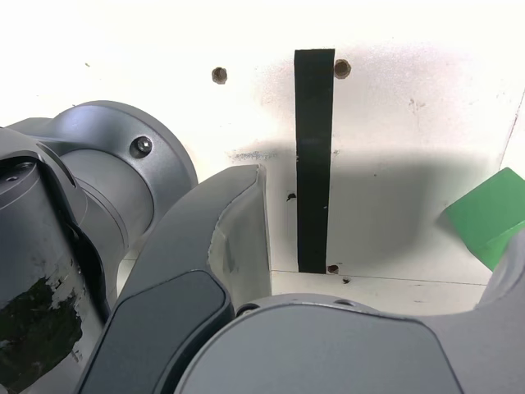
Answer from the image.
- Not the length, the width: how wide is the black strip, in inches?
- 0.8 in.
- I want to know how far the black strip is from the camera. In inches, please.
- 6.5 in.
